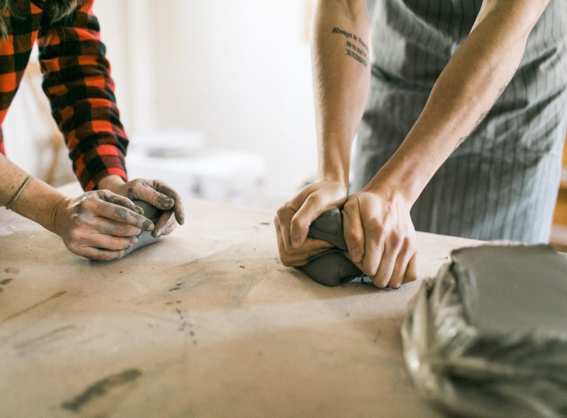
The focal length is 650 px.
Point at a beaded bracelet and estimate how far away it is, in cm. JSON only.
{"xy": [18, 193], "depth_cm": 96.2}
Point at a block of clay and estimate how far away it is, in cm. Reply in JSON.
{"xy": [333, 257], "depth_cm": 86.9}
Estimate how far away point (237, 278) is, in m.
0.89
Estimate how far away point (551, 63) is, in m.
1.09
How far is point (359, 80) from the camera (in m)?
1.08
